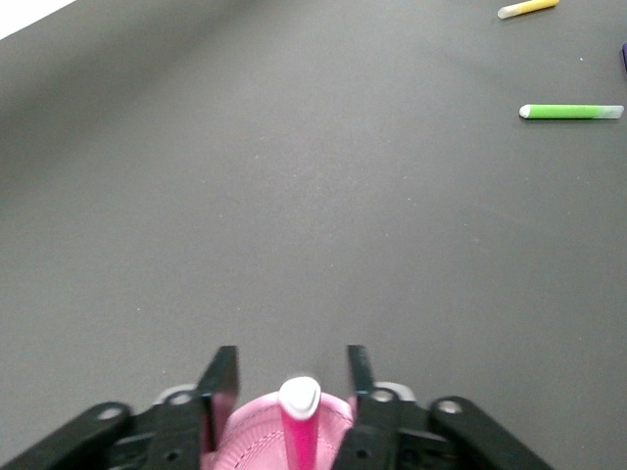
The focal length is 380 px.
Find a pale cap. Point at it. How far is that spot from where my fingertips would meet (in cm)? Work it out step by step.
Where the fingertips would meet: pixel (292, 382), depth ≈ 16.4 cm
Pale cap: pixel (300, 395), depth ≈ 16.2 cm
Forward = object depth − fingertip depth = 16.2 − 16.4 = -0.2 cm
Right of the fingertips ≈ 0.3 cm
Down from the fingertips ≈ 0.5 cm
Distance = √(forward² + right² + down²) = √((-0.2)² + 0.3² + 0.5²) = 0.6 cm
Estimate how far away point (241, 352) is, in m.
0.273
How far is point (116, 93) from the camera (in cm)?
41.8
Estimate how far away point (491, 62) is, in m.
0.515
